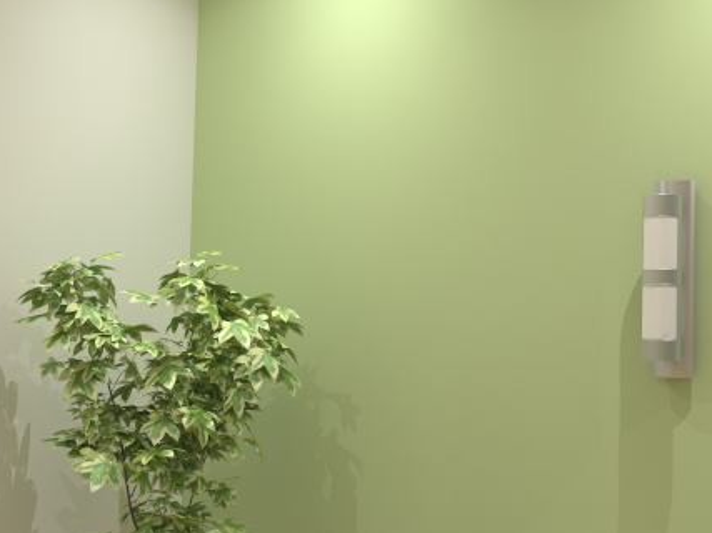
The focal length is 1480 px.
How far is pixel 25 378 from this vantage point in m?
4.85

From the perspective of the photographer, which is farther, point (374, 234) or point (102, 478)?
point (374, 234)

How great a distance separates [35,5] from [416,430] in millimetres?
1862

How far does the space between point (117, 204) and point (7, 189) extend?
48cm

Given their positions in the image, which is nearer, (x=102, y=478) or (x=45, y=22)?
(x=102, y=478)

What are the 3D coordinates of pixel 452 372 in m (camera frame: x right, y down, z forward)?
(0.31, 0.34, 4.77)

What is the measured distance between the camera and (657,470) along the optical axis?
4342 millimetres

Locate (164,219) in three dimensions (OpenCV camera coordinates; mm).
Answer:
(-686, -172, 5360)

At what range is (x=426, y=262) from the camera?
485 cm

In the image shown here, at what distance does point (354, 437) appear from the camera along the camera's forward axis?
16.4 ft

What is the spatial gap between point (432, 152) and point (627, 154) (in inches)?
27.9

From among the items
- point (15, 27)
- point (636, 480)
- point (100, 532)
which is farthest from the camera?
point (100, 532)

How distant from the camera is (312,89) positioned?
517 centimetres

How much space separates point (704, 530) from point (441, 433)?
940mm

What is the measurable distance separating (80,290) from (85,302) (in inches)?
7.8

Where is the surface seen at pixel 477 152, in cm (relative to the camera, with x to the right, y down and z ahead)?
(39, -37, 475)

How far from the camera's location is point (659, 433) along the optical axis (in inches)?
171

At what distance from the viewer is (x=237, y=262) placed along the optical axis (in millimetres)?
5331

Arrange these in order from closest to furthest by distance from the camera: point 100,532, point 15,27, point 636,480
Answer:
point 636,480 → point 15,27 → point 100,532

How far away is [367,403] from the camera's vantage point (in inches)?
196

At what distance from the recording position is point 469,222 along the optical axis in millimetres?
4765

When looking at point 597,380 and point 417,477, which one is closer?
point 597,380

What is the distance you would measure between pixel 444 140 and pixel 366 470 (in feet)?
3.71
